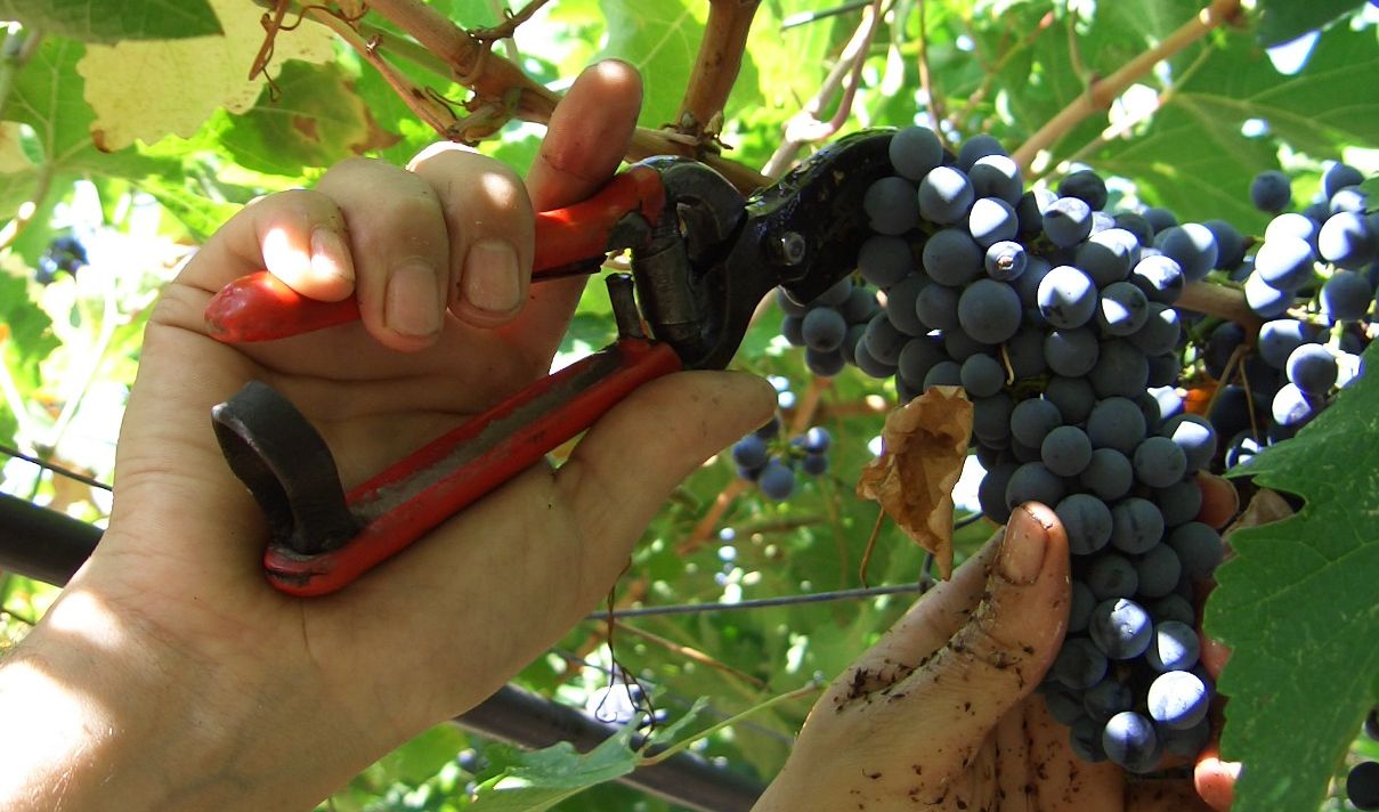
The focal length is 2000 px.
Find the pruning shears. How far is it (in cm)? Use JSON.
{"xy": [493, 446], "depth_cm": 43.7}
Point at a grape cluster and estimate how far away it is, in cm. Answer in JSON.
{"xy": [1062, 408], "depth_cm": 47.8}
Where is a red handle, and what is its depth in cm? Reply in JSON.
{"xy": [553, 259], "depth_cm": 43.7}
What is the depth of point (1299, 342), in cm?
50.3
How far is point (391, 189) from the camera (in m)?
0.420
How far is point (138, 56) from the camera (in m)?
0.605
